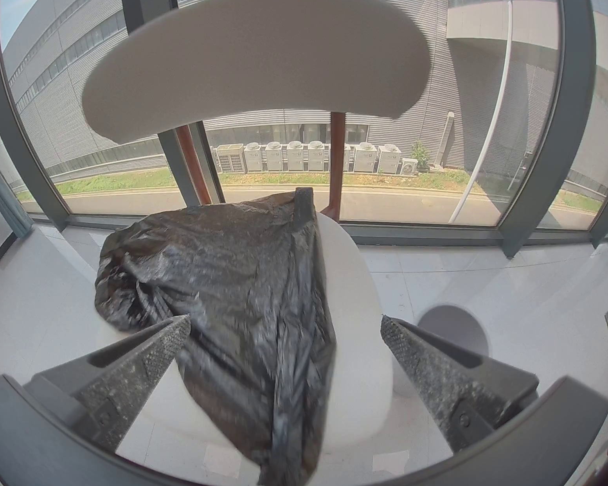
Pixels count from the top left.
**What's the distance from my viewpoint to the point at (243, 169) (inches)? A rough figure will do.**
Around 29 inches.

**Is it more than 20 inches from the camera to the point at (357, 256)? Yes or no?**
No

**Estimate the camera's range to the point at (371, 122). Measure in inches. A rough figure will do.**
I'd say 24 inches.

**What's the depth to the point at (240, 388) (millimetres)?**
The camera is 182 millimetres from the point at (240, 388).

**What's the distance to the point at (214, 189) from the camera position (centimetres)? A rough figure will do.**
Close to 77 centimetres.

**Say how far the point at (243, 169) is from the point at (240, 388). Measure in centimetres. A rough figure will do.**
approx 74 centimetres

